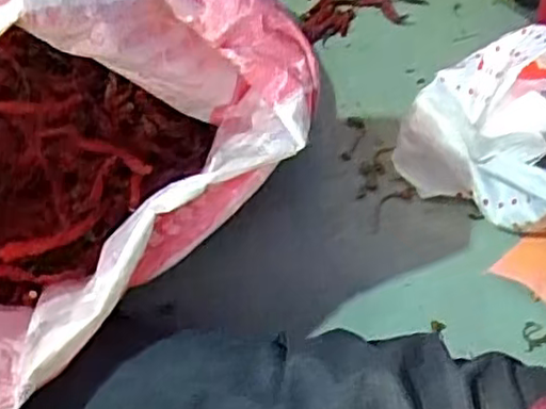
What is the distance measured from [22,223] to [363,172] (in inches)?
14.07

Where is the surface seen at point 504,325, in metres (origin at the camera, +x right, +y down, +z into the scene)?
(0.204, 0.106, 0.635)

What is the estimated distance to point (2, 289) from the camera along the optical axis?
0.568 meters

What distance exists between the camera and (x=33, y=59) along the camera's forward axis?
0.639 metres

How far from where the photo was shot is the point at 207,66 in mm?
519

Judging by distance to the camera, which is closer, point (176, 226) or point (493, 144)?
point (176, 226)

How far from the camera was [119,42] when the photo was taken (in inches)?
18.03

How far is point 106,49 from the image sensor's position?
460mm

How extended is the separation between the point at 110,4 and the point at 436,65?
614 millimetres

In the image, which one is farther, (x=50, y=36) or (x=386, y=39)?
(x=386, y=39)

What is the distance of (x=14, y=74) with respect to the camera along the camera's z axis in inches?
25.74

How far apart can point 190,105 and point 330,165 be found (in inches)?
9.07

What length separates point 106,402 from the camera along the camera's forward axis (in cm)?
51.3

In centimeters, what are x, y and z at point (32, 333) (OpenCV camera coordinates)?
(-16.4, 8.8, 49.6)

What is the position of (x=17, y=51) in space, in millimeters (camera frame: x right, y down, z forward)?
(-226, -135, 642)

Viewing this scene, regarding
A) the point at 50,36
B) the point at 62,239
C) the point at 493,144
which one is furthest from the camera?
the point at 493,144

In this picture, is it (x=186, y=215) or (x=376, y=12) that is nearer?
(x=186, y=215)

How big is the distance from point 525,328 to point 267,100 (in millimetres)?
313

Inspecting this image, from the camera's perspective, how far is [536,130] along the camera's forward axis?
0.638m

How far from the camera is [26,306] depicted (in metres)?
0.559

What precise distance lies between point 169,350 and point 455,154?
0.367 meters

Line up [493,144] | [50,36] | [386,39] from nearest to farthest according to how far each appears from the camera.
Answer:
[50,36]
[493,144]
[386,39]

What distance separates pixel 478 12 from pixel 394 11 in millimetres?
115
